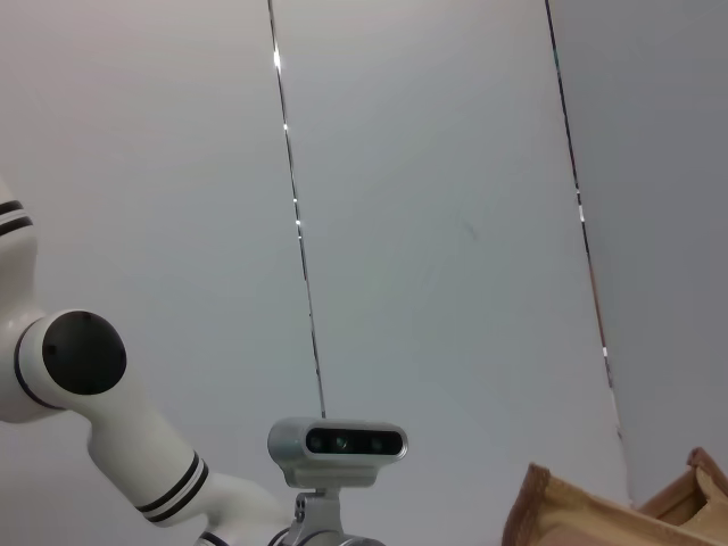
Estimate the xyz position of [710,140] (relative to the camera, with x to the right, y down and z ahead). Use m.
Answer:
(0.344, -0.136, 0.706)

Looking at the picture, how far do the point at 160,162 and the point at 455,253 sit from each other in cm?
37.5

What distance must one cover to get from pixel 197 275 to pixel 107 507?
26.4 cm

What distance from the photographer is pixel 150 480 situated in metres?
0.481

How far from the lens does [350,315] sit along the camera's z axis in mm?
844

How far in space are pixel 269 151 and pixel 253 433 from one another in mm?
333

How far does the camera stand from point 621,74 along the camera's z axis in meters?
0.814

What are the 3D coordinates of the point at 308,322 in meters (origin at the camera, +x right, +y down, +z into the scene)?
(-0.076, 0.058, 0.828)

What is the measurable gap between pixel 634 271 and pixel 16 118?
73.0 centimetres

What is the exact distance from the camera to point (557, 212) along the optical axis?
36.55 inches

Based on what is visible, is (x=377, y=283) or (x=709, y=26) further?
(x=377, y=283)

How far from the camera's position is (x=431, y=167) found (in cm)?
88.4

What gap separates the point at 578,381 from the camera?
0.920 metres

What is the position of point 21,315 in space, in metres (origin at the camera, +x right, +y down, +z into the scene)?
(-0.229, 0.027, 0.454)

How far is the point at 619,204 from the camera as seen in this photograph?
85.4 centimetres

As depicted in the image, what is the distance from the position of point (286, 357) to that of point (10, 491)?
31.2 centimetres

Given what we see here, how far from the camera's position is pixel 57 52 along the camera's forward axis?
76.3 cm

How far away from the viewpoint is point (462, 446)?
87.2 centimetres

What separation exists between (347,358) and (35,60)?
482 mm
